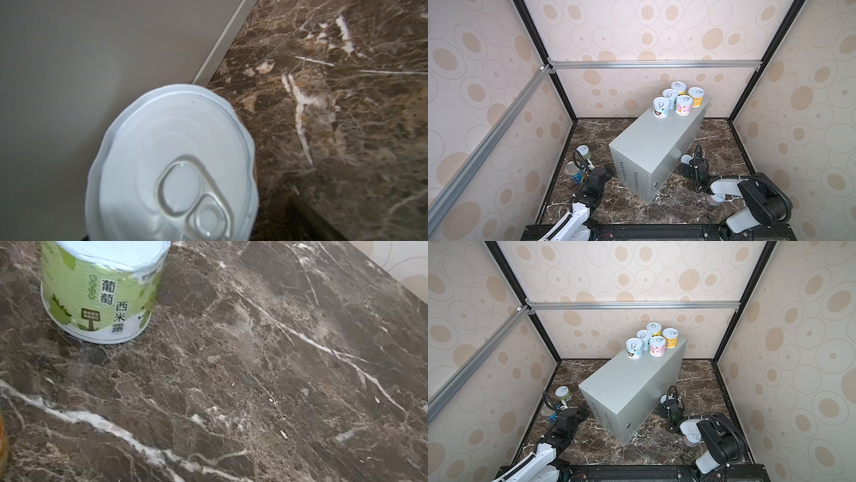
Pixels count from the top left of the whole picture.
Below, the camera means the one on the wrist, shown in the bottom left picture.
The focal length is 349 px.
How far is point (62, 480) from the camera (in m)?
0.19
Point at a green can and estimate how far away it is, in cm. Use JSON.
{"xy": [102, 257], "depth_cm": 18.9}
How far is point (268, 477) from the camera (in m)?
0.24
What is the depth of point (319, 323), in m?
0.35
